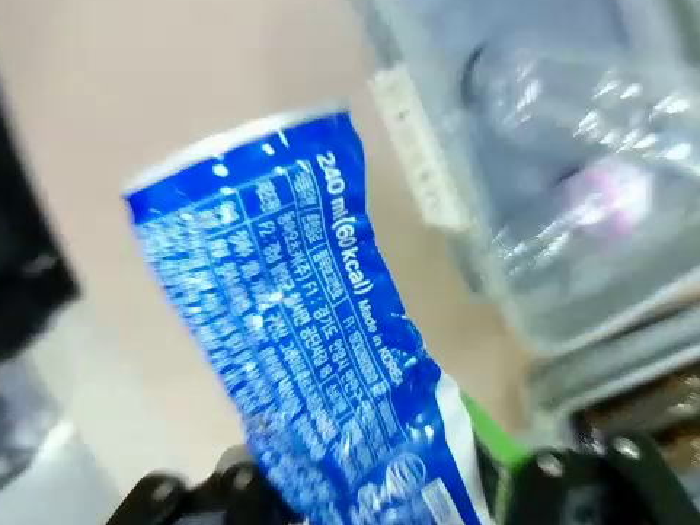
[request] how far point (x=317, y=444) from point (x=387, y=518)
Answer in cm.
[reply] 2.4 centimeters
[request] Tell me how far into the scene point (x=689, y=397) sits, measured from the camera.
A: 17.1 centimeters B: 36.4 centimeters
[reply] B
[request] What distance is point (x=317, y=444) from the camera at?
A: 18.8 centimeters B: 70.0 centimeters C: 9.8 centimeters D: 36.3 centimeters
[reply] C
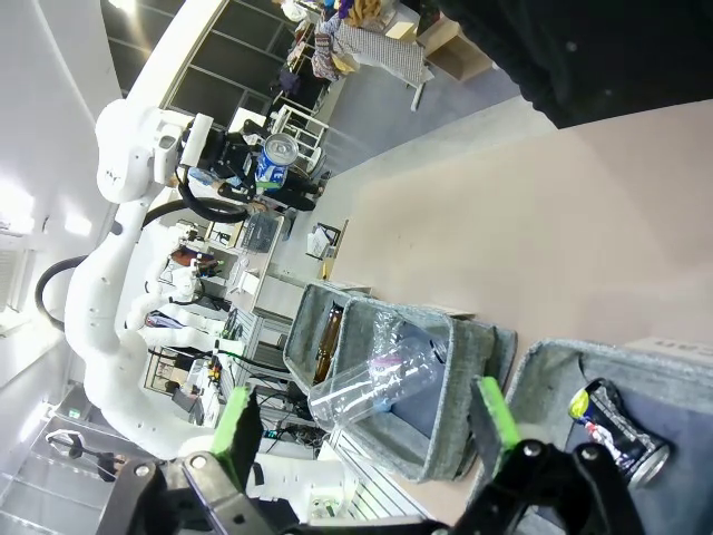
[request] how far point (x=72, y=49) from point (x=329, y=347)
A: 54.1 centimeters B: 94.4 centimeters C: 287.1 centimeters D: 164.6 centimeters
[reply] C
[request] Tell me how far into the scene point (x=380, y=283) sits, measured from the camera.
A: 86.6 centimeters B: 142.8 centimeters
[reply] A
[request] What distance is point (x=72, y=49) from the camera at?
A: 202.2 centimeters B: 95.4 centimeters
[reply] A
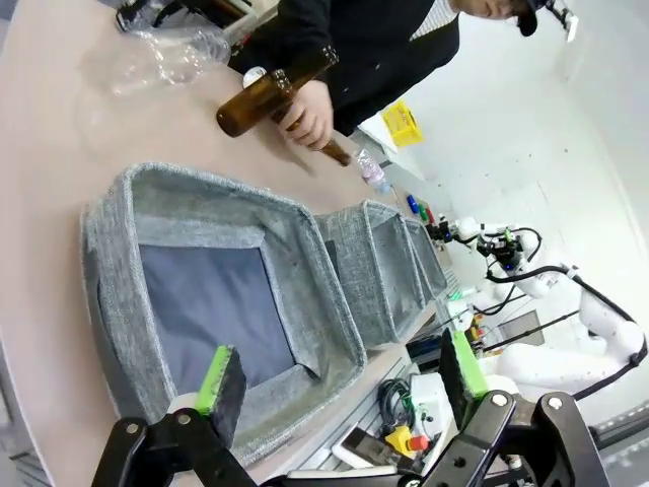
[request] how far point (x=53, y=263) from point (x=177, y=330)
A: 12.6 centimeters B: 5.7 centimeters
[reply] A
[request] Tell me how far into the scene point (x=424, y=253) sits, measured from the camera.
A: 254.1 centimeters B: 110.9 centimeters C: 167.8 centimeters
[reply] B
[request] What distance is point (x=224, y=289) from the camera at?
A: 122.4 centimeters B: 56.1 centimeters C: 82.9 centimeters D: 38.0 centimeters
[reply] D
